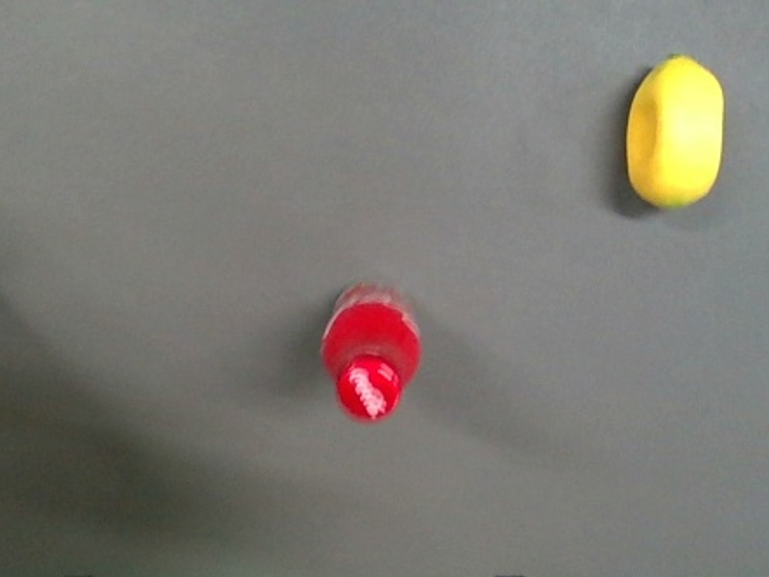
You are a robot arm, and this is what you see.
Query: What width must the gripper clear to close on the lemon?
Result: About 5.2 cm.
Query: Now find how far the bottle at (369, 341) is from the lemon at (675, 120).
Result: It's about 22.5 cm.
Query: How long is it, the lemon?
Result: It comes to about 8.5 cm.
